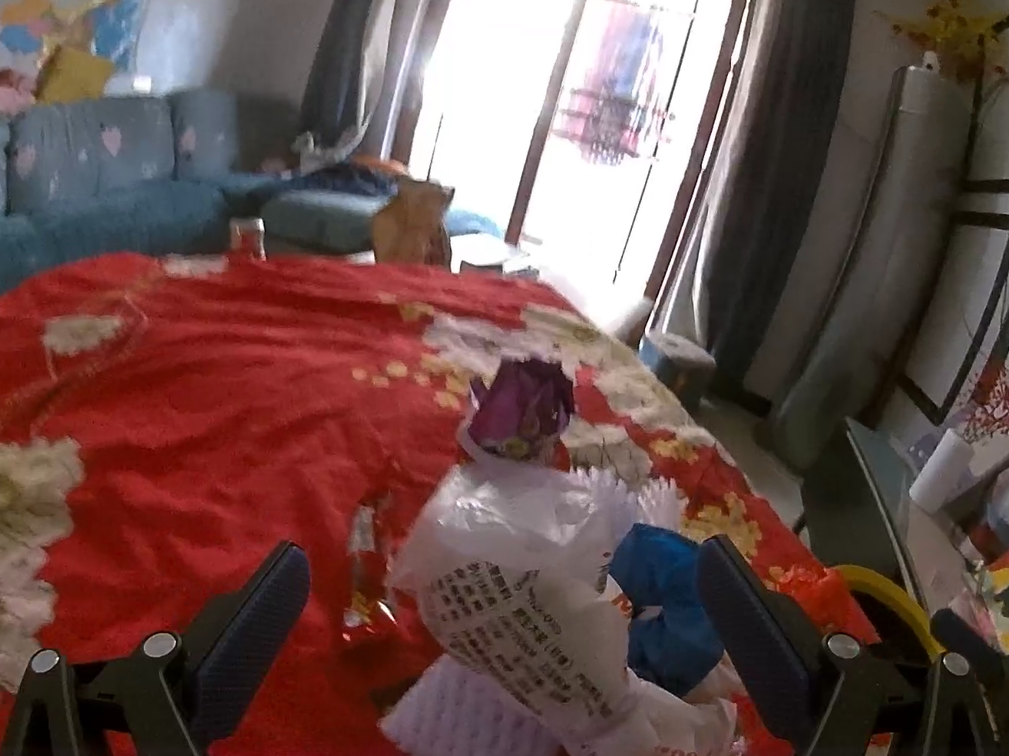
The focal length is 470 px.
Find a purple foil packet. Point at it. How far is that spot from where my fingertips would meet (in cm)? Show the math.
Where the fingertips would meet: at (495, 542), depth: about 13.1 cm
Purple foil packet: at (519, 413), depth: about 15.5 cm
Ahead = object depth - fingertip depth = 15.5 - 13.1 = 2.4 cm
Right of the fingertips: about 0.8 cm
Down from the fingertips: about -3.7 cm
Straight-line distance = sqrt(ahead^2 + right^2 + down^2) = sqrt(2.4^2 + 0.8^2 + (-3.7)^2) = 4.5 cm
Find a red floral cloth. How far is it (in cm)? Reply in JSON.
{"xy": [190, 407], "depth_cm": 29.2}
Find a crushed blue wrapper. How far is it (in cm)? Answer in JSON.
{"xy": [665, 613], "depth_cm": 16.9}
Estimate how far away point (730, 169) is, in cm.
152.9
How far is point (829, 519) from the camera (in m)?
0.999
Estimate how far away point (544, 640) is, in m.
0.112
